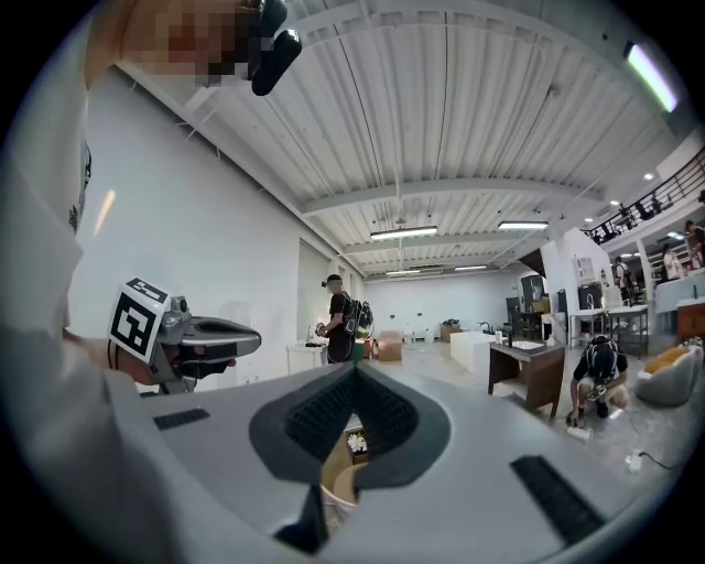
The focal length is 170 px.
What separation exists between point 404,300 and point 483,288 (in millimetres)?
2883

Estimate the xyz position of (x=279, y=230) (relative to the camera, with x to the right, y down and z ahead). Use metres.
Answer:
(-1.094, -0.756, 2.234)

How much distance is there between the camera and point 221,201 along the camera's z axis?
52.03 inches

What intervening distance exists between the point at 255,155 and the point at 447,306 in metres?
6.187

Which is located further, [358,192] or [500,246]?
[500,246]

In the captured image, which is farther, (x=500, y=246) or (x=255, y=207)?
(x=500, y=246)

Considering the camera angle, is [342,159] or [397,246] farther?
[397,246]

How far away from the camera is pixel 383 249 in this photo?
4.067m

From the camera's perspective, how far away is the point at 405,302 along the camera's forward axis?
557.7cm

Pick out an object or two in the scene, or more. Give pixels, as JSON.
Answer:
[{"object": "flower tray", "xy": [356, 443]}]

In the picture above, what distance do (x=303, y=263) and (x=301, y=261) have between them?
3.00 inches

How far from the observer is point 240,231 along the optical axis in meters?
1.578

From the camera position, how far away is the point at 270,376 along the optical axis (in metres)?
1.778

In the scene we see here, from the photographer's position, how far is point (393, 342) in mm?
4149

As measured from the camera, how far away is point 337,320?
195.2 cm

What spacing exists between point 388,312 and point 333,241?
10.667ft

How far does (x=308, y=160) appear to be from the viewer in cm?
168.6

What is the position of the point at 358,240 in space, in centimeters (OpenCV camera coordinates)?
(10.6, -104.9, 406.1)
